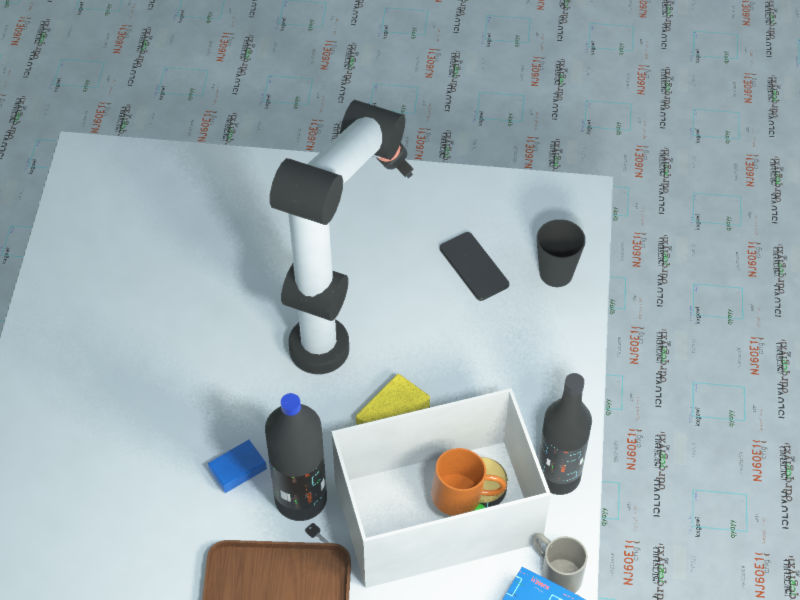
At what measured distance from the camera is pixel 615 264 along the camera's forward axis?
12.643 ft

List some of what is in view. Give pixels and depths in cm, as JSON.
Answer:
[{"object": "mug", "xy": [461, 482], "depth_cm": 262.6}]

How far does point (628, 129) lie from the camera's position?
4094mm

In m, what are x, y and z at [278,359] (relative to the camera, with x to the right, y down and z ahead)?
(-0.214, 0.105, 2.822)

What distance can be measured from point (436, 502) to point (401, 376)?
0.866ft

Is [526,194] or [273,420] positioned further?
[526,194]

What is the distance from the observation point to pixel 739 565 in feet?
11.182

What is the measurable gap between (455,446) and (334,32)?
6.175 feet

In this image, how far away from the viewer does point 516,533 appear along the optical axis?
2.563 meters

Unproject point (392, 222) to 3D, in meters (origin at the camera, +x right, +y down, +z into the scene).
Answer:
(-0.014, -0.145, 2.993)

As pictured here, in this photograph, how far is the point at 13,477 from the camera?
268.9 centimetres

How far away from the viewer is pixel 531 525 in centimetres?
255.4

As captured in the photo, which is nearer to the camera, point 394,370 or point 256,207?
point 394,370

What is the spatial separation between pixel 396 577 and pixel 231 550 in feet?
0.899

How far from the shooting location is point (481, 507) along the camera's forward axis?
2.607 meters

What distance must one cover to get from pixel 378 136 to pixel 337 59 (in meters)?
1.617

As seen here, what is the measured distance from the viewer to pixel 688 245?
388.6 centimetres

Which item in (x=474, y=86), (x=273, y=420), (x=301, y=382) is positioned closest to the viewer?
(x=273, y=420)
